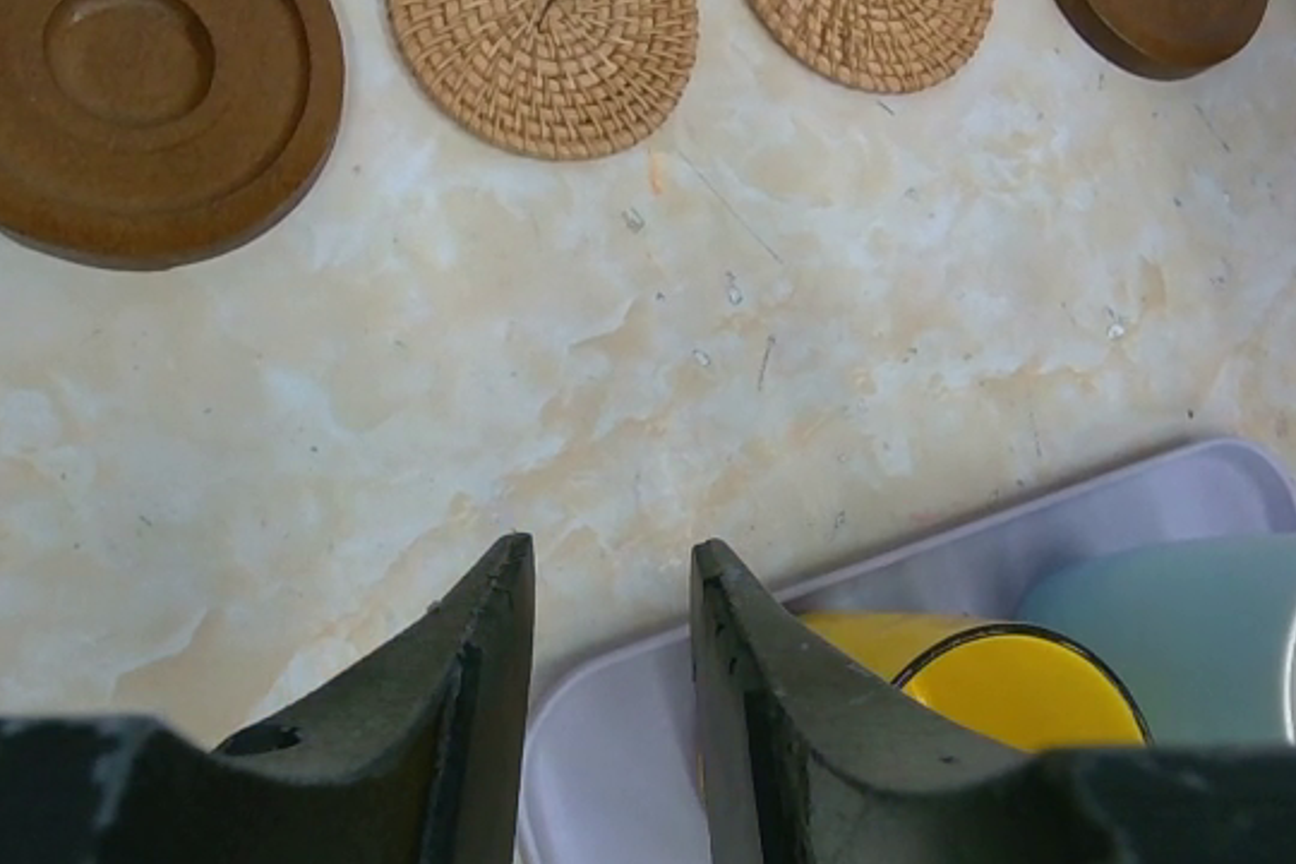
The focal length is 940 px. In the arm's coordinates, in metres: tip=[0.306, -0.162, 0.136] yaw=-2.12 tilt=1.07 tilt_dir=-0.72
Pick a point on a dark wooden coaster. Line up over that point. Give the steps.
Dark wooden coaster: pixel (111, 56)
Spot straight below the gripper: (493, 582)
Error right in the image ≈ -0.105 m
Error up in the image ≈ 0.134 m
Image right, in the arm's axes = (cos(yaw), sin(yaw)) = (cos(-2.12), sin(-2.12)) = (-0.522, -0.853)
Image up, in the arm's axes = (-sin(yaw), cos(yaw)) = (0.853, -0.522)
Move = error right * image right + error up * image up = -0.105 * (-0.522, -0.853) + 0.134 * (0.853, -0.522) = (0.169, 0.020) m
Target = tip + move = (0.306, -0.162) + (0.169, 0.020) = (0.475, -0.142) m
Length of the move = sqrt(0.169^2 + 0.020^2) = 0.170 m
Lined up before the move (within 0.02 m)? 0.170 >= 0.02, so no
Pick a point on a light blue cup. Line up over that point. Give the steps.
Light blue cup: pixel (1232, 634)
Spot straight below the gripper: (493, 582)
Error right in the image ≈ 0.169 m
Error up in the image ≈ -0.015 m
Image right, in the arm's axes = (cos(yaw), sin(yaw)) = (cos(-2.12), sin(-2.12)) = (-0.522, -0.853)
Image up, in the arm's axes = (-sin(yaw), cos(yaw)) = (0.853, -0.522)
Move = error right * image right + error up * image up = 0.169 * (-0.522, -0.853) + (-0.015) * (0.853, -0.522) = (-0.101, -0.136) m
Target = tip + move = (0.306, -0.162) + (-0.101, -0.136) = (0.205, -0.298) m
Length of the move = sqrt((-0.101)^2 + (-0.136)^2) = 0.169 m
Lined up before the move (within 0.02 m)? 0.169 >= 0.02, so no
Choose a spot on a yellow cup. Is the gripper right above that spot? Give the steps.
Yellow cup: pixel (1023, 687)
Spot straight below the gripper: (493, 582)
Error right in the image ≈ 0.116 m
Error up in the image ≈ -0.027 m
Image right, in the arm's axes = (cos(yaw), sin(yaw)) = (cos(-2.12), sin(-2.12)) = (-0.522, -0.853)
Image up, in the arm's axes = (-sin(yaw), cos(yaw)) = (0.853, -0.522)
Move = error right * image right + error up * image up = 0.116 * (-0.522, -0.853) + (-0.027) * (0.853, -0.522) = (-0.084, -0.085) m
Target = tip + move = (0.306, -0.162) + (-0.084, -0.085) = (0.222, -0.247) m
Length of the move = sqrt((-0.084)^2 + (-0.085)^2) = 0.120 m
Lined up (within 0.02 m)? 0.120 >= 0.02, so no
